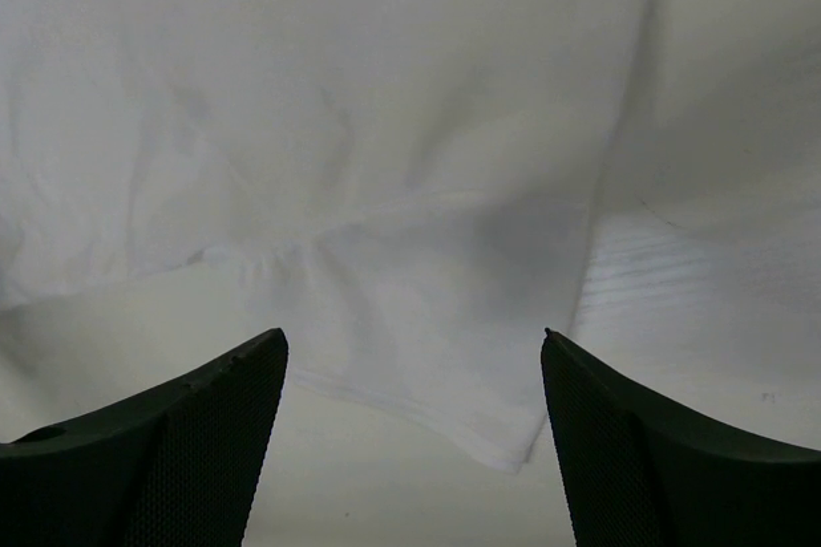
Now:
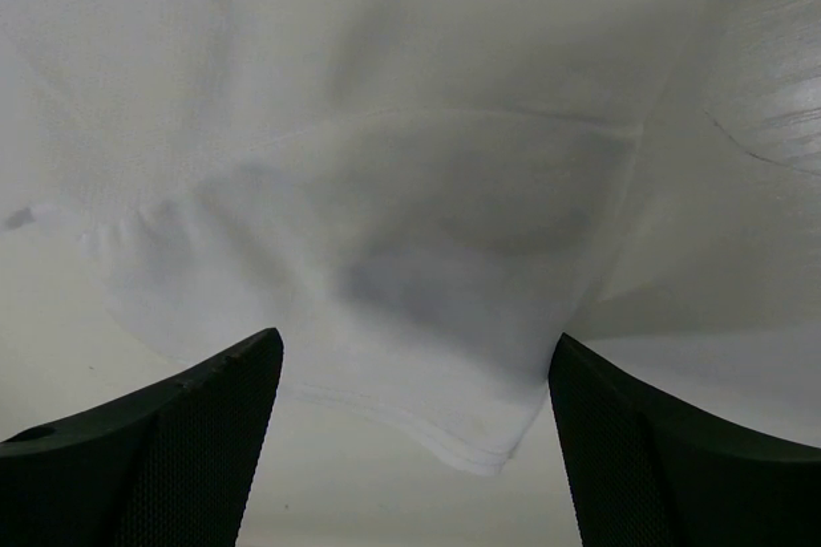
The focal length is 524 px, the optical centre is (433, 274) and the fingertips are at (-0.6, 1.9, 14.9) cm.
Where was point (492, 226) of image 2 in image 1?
[503, 271]
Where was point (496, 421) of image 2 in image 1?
[513, 423]
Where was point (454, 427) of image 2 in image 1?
[482, 429]
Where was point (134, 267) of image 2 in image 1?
[266, 292]
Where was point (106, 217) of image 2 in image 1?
[254, 257]
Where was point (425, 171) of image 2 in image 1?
[462, 234]
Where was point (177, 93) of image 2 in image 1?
[312, 178]
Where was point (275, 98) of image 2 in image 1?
[373, 183]
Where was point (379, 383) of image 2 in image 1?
[428, 391]
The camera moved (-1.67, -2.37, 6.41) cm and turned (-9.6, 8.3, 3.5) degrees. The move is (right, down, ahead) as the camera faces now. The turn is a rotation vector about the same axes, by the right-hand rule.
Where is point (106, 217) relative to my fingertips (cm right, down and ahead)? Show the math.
In image 1: (254, 257)
Lens distortion: small
Corrected for the turn = (254, 257) rotated by (9.6, -8.3, -3.5) degrees = (156, 178)
Parallax in x = 156 - 106 = 50 px
Pixels from centre = 156 - 433 = -277 px
Depth = (focal length * move right - pixels from centre * move ahead) / parallax = (524 * (-1.67) - (-277) * 6.41) / 50 = (-875.08 - (-1775.57)) / 50 = 900.49 / 50 = 18.0 cm
Right of the camera = (x - centre x) * depth / focal length = (106 - 433) * 18.0 / 524 = -11.2 cm
Down from the camera = (y - centre y) * depth / focal length = (217 - 274) * 18.0 / 524 = -2.0 cm
Offset = (right, down, depth) - fingertips = (-11.2, -2.0, 18.0) - (-0.6, 1.9, 14.9) = (-10.6, -3.9, 3.1) cm
Between the fingers? no
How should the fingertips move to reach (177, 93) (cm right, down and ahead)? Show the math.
In image 1: (312, 178)
Lens distortion: small, but the shift is too small to rely on once the turn is undone
Estimated depth: about 13.7 cm
Right of the camera = (x - centre x) * depth / focal length = (177 - 433) * 13.7 / 524 = -6.7 cm
Down from the camera = (y - centre y) * depth / focal length = (93 - 274) * 13.7 / 524 = -4.7 cm
Offset = (right, down, depth) - fingertips = (-6.7, -4.7, 13.7) - (-0.6, 1.9, 14.9) = (-6.1, -6.6, -1.2) cm
Between the fingers? no
